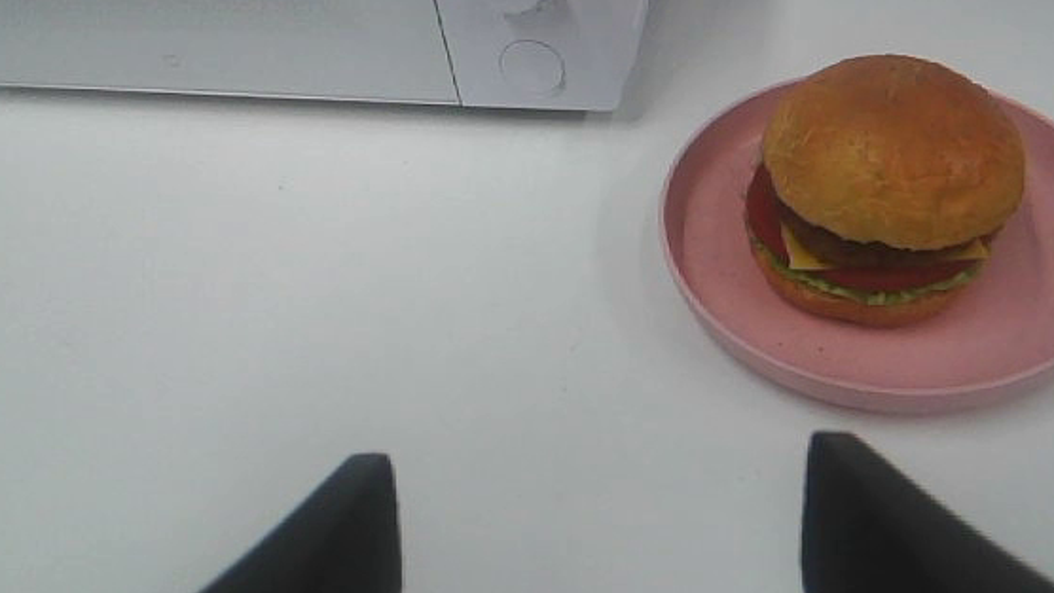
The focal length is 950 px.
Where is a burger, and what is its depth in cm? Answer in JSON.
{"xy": [888, 184], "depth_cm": 36.5}
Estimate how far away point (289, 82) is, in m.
0.540
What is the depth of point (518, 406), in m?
0.422
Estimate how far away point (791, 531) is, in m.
0.374
